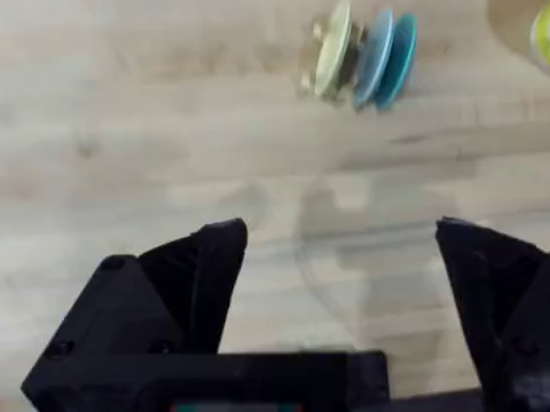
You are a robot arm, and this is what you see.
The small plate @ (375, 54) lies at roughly 45.6 cm from the camera.
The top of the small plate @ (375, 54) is 12.7 cm above the work surface.
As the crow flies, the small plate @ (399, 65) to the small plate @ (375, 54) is 3.0 cm.
